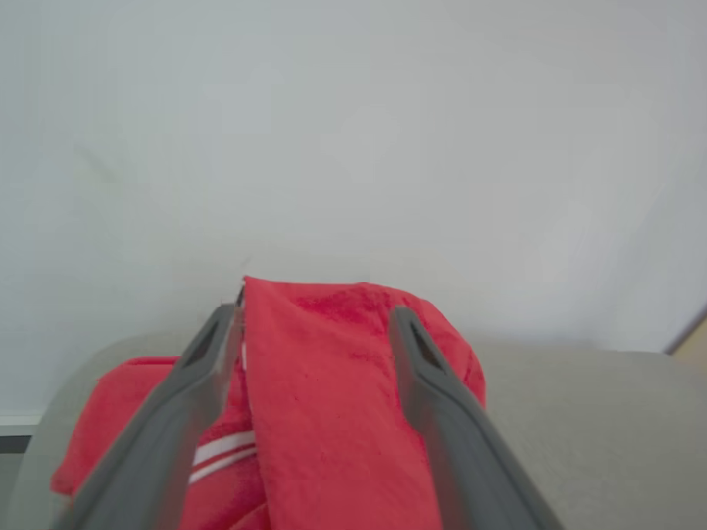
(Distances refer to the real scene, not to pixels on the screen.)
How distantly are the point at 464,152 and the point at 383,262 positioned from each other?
0.158 m

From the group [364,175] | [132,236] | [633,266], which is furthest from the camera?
[633,266]

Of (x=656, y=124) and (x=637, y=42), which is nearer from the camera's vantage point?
(x=637, y=42)

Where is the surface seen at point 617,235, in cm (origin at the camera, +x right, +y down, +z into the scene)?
(40.9, -4.6, 62.0)

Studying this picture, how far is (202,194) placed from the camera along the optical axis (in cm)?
37.4

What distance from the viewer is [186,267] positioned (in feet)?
1.336

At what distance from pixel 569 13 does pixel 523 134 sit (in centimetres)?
12.0

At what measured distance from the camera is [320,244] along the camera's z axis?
17.76 inches

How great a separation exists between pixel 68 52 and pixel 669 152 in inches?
28.33

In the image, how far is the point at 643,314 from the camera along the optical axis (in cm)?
81.9

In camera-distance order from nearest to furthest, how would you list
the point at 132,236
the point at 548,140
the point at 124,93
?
1. the point at 124,93
2. the point at 132,236
3. the point at 548,140

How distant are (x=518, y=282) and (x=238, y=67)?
1.590 ft

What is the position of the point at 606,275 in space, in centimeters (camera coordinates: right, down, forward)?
(42.7, 1.8, 67.1)

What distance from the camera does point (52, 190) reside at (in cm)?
32.4

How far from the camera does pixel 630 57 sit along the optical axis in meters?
0.462

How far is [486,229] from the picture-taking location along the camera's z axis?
0.525m

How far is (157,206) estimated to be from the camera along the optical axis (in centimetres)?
36.5

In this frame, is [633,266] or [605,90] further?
[633,266]

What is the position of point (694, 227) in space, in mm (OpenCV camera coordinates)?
(603, -66, 706)

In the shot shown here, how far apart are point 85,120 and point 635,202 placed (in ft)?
2.310

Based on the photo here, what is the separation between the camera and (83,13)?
10.86 inches

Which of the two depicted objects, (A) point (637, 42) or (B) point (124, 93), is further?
(A) point (637, 42)

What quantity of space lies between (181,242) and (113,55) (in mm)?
174
